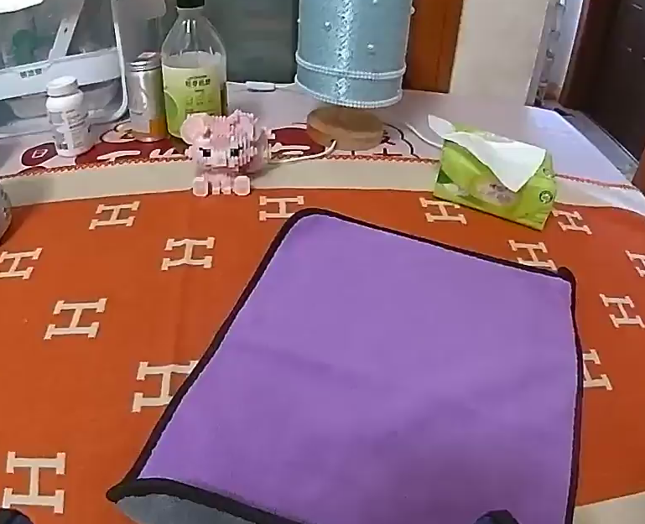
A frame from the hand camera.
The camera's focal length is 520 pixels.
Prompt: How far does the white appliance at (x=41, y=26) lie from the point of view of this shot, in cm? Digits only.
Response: 58.0

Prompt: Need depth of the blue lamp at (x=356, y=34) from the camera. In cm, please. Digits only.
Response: 54.3

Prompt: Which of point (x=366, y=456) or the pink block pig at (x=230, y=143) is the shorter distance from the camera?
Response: point (x=366, y=456)

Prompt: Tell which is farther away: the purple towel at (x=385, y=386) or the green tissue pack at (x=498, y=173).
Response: green tissue pack

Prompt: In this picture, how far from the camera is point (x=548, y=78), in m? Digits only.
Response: 3.040

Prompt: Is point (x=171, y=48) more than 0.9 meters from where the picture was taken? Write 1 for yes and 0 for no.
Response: 0

